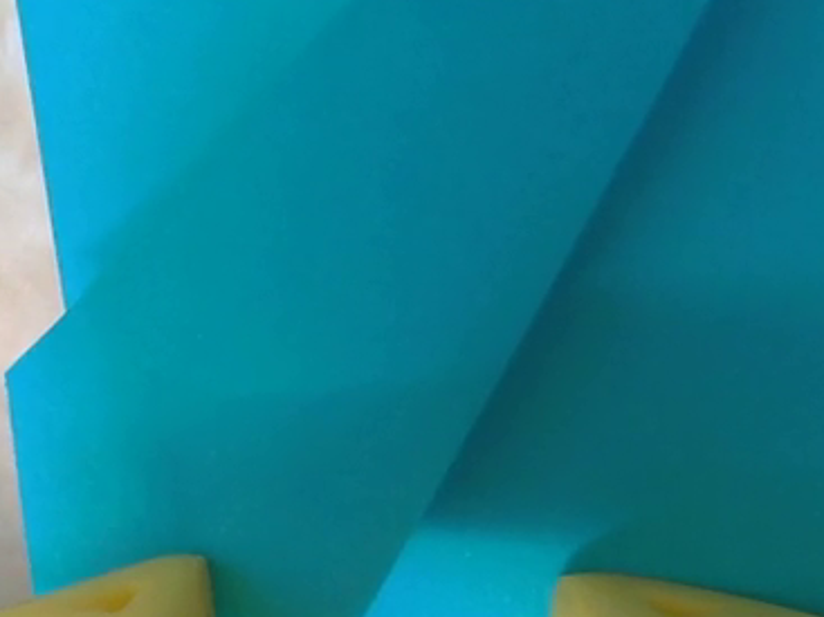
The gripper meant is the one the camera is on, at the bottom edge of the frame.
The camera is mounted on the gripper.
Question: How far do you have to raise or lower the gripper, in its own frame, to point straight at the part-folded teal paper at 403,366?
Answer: 1.0 in up

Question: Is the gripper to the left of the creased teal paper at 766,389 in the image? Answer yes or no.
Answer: yes

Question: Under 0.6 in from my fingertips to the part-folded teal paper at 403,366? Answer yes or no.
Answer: no

